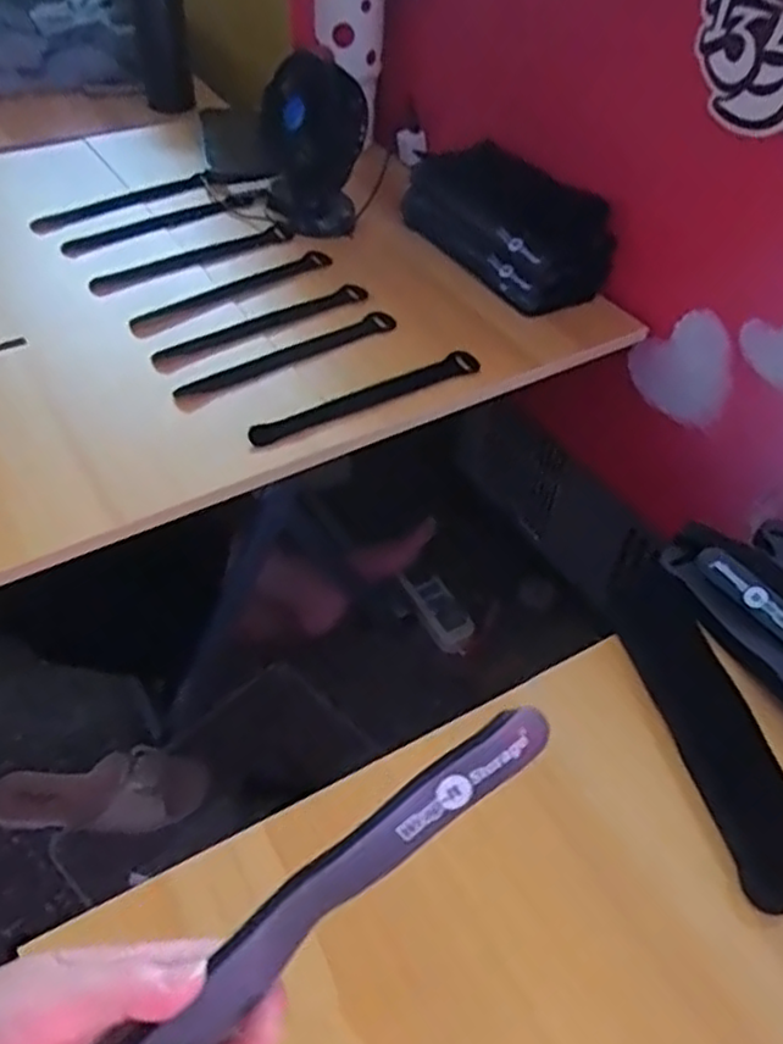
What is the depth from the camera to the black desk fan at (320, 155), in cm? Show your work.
Edge pixels: (320, 55), (298, 233)
Real size parallel to the image plane: about 17.7 cm
Size in pixels = sqrt((320 - 298)^2 + (233 - 55)^2) = 179 px
Focal length: about 810 px
Depth = focal length * real size / size in pixels = 810 * 17.7 / 179 = 80.1 cm
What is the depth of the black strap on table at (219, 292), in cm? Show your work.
Edge pixels: (130, 330), (328, 255)
Real size parallel to the image plane: about 18.7 cm
Size in pixels = sqrt((328 - 130)^2 + (330 - 255)^2) = 212 px
Depth = focal length * real size / size in pixels = 810 * 18.7 / 212 = 71.4 cm
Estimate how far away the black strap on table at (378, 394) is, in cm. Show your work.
Edge pixels: (248, 439), (476, 359)
Real size parallel to the image plane: about 18.3 cm
Size in pixels = sqrt((476 - 248)^2 + (439 - 359)^2) = 242 px
Depth = focal length * real size / size in pixels = 810 * 18.3 / 242 = 61.3 cm
